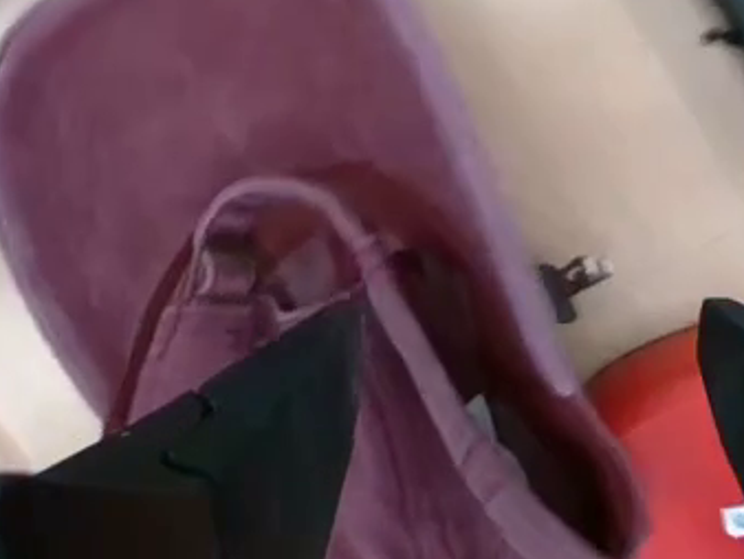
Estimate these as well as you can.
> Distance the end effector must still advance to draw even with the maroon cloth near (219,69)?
11.1 cm.
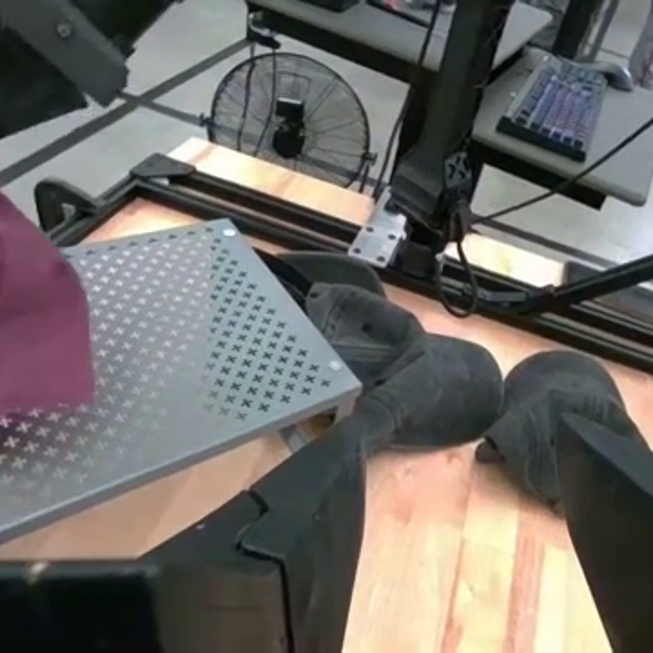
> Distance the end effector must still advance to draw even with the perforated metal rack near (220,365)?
27.9 cm.
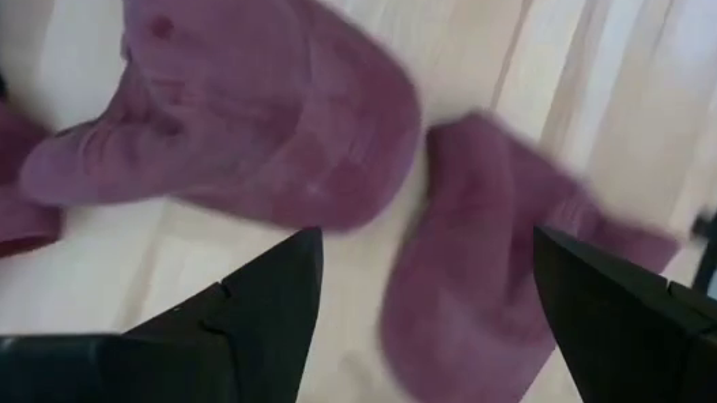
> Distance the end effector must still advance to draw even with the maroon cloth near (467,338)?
12.9 cm.
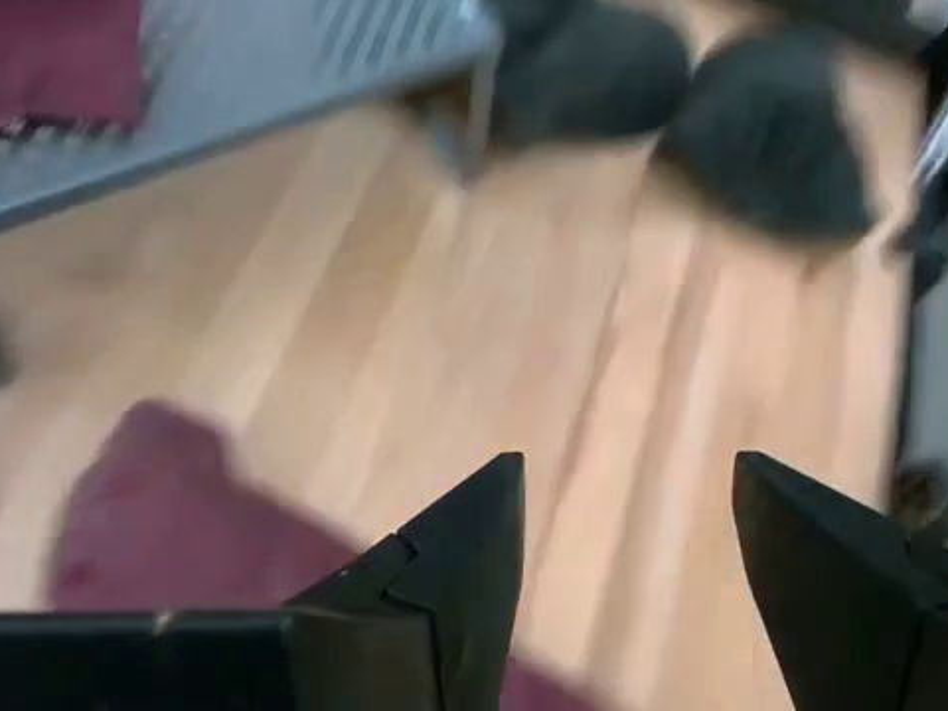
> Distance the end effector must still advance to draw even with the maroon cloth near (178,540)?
15.4 cm.
